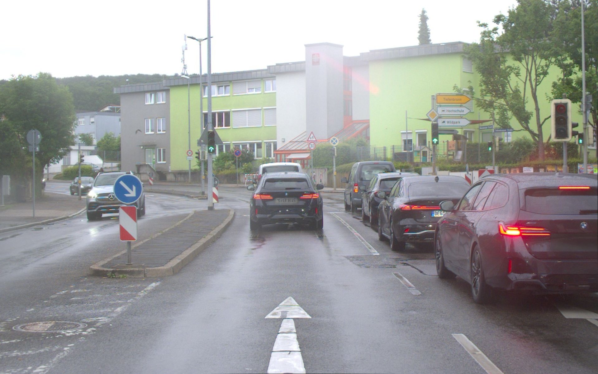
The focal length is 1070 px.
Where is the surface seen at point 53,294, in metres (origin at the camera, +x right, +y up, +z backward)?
(-2.99, -1.35, -13.09)

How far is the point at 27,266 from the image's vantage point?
15268 mm

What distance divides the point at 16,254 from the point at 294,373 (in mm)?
8215

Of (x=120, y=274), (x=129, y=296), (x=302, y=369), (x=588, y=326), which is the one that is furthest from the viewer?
(x=120, y=274)

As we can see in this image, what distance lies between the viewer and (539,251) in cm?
1119

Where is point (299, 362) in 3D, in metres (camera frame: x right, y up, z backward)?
(0.02, -1.40, -8.40)

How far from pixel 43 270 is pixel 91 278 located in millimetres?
712

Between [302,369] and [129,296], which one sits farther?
[129,296]

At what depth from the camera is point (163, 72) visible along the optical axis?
15.6 meters

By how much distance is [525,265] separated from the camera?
1102cm

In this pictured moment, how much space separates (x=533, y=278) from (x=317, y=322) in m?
2.34

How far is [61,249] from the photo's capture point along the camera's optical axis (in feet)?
50.3

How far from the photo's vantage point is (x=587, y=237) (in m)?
11.2

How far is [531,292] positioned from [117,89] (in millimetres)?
7094

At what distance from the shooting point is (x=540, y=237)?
11.2m

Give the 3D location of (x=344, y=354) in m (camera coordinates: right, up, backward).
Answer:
(0.39, -1.40, -8.77)

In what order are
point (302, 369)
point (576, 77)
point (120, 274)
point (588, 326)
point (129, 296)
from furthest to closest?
1. point (576, 77)
2. point (120, 274)
3. point (129, 296)
4. point (588, 326)
5. point (302, 369)

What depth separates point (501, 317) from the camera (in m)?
11.1

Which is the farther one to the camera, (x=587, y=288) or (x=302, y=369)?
(x=587, y=288)

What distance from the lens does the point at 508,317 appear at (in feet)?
36.5

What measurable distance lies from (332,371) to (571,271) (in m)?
4.06

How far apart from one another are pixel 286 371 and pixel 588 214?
15.5 feet

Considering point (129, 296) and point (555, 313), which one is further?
point (129, 296)
